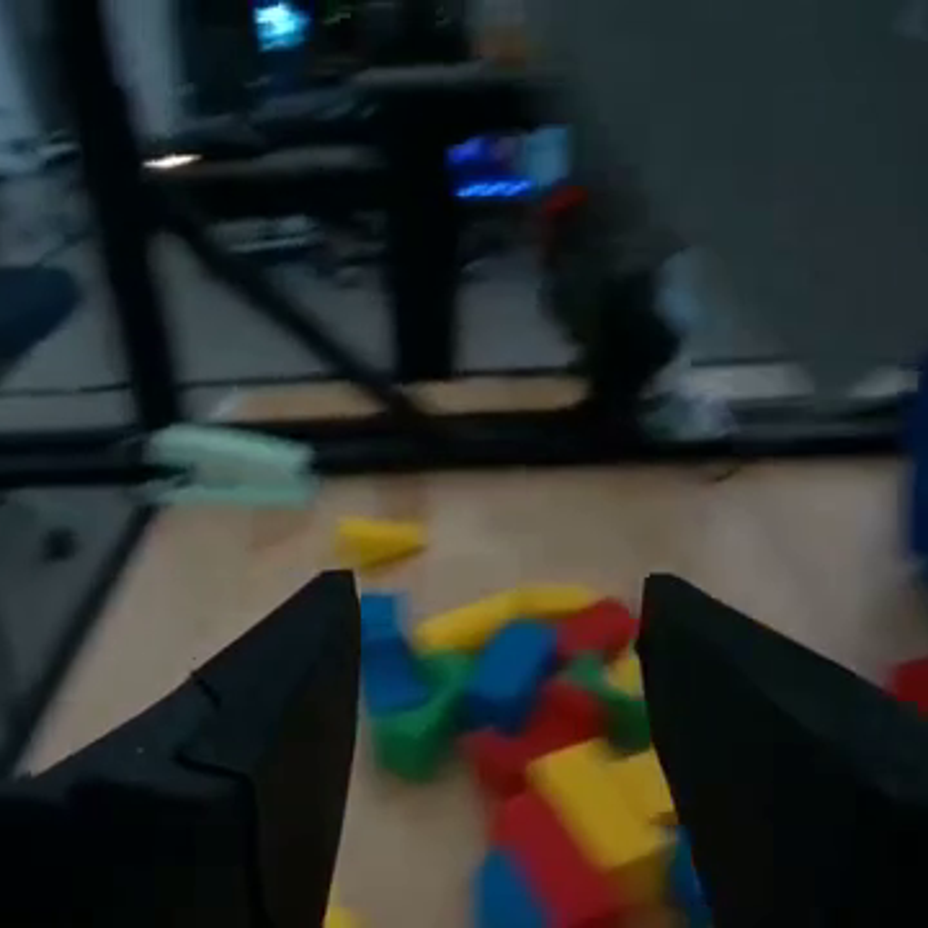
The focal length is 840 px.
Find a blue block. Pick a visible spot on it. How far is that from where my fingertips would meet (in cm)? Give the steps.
Where the fingertips would meet: at (490, 610), depth ≈ 10.9 cm
Blue block: at (514, 661), depth ≈ 42.0 cm
Forward = object depth − fingertip depth = 42.0 − 10.9 = 31.1 cm
Right of the fingertips ≈ 4.2 cm
Down from the fingertips ≈ 7.8 cm
Total distance = √(forward² + right² + down²) = √(31.1² + 4.2² + 7.8²) = 32.3 cm
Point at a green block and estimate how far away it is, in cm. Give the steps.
Position in the image: (416, 733)
Edge pixels: (388, 770), (464, 656)
Size in pixels = √((464 − 388)² + (770 − 656)²) = 137 px
Actual size ≈ 6.8 cm
Depth = focal length × actual size ÷ size in pixels = 840 × 6.8 ÷ 137 = 41.7 cm
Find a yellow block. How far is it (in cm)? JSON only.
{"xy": [570, 774], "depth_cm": 35.4}
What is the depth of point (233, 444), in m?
0.632
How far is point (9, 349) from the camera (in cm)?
168.9
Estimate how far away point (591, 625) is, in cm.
45.9
